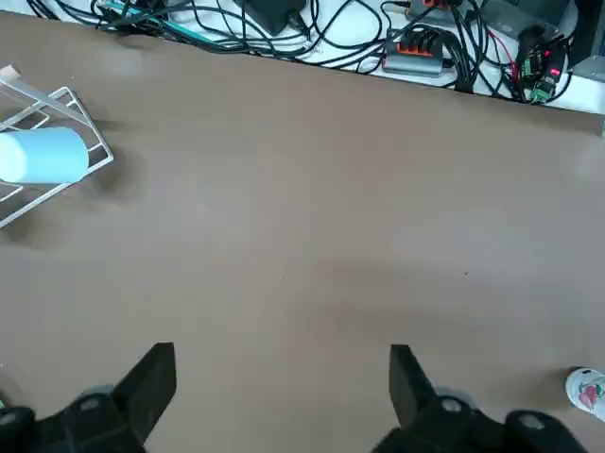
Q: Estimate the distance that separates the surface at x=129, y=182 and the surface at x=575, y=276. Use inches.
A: 29.6 inches
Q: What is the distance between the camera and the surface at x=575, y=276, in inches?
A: I'd estimate 24.1 inches.
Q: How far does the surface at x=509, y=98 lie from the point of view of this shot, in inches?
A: Estimated at 25.0 inches.
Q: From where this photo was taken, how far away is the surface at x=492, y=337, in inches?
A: Estimated at 23.8 inches.
